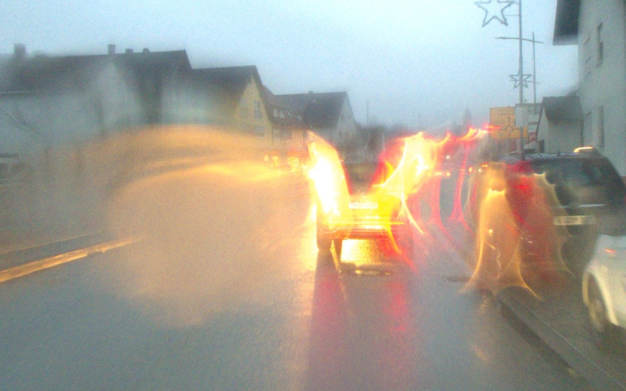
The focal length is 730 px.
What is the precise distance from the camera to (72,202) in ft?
48.4

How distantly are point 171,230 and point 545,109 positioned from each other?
19.9m

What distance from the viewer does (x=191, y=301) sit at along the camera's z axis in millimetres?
8510

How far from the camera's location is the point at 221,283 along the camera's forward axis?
9.76 meters

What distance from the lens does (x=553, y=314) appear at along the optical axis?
7602mm

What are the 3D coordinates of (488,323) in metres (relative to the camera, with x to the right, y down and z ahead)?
(1.77, 1.23, 7.32)

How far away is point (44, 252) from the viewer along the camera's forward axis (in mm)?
12023

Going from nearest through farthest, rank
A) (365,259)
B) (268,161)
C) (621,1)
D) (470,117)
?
(365,259) → (621,1) → (470,117) → (268,161)

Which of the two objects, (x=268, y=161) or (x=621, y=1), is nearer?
(x=621, y=1)

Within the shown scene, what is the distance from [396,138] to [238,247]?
3967mm

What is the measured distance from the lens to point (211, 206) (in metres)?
23.9

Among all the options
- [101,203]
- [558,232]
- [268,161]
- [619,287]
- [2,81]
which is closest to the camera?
[619,287]

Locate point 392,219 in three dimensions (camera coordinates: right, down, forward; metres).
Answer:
(1.37, 0.39, 12.54)

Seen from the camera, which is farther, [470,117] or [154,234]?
[470,117]

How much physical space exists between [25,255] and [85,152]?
44.5 metres

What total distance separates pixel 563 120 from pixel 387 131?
19.9 m

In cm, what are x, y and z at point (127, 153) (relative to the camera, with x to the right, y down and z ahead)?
(-1541, -332, 6180)

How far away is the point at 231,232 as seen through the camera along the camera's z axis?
55.9 ft

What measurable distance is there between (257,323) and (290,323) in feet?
1.13

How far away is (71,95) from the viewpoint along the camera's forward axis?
5429 centimetres

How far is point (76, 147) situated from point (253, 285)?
157 feet

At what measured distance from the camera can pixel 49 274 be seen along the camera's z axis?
1075 cm

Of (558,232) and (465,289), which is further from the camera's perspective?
(465,289)
